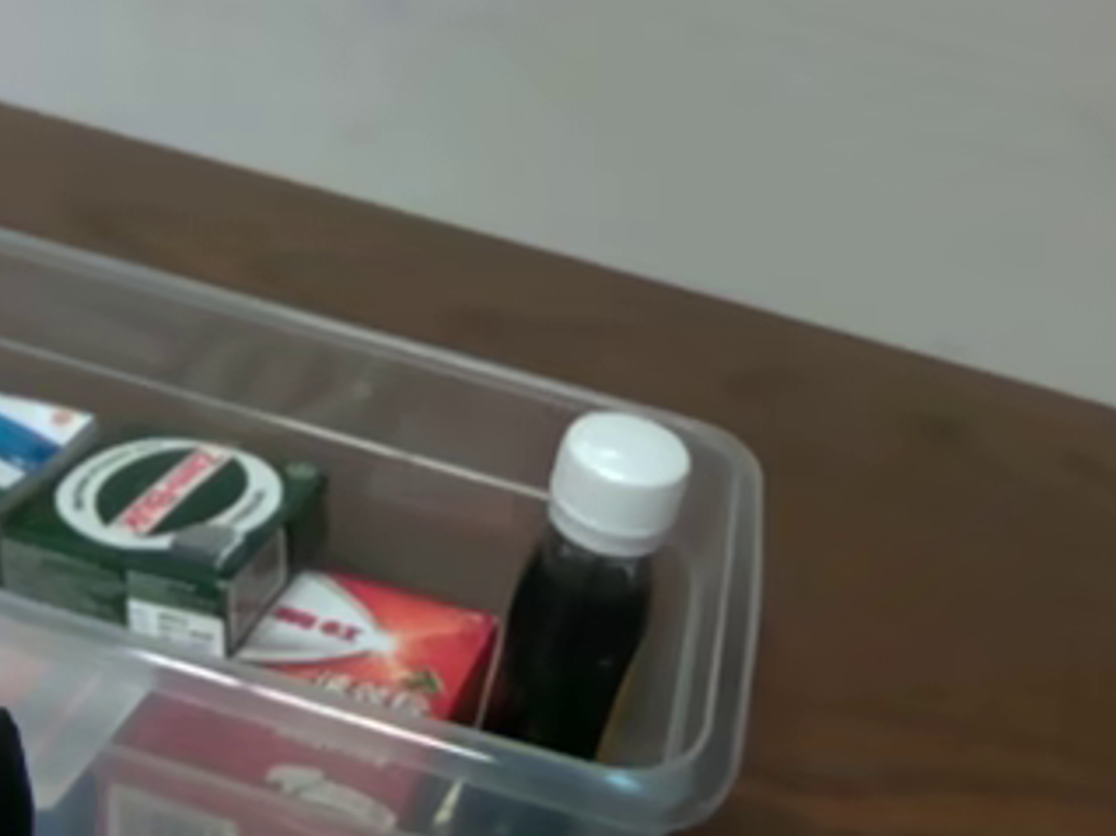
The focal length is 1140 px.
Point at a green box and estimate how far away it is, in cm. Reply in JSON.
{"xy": [166, 536], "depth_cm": 27.7}
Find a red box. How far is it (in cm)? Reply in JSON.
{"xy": [362, 638], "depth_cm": 29.2}
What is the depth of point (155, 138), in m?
0.647
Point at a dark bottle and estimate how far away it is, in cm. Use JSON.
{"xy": [578, 613], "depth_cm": 25.9}
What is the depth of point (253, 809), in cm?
21.9
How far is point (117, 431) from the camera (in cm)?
31.6
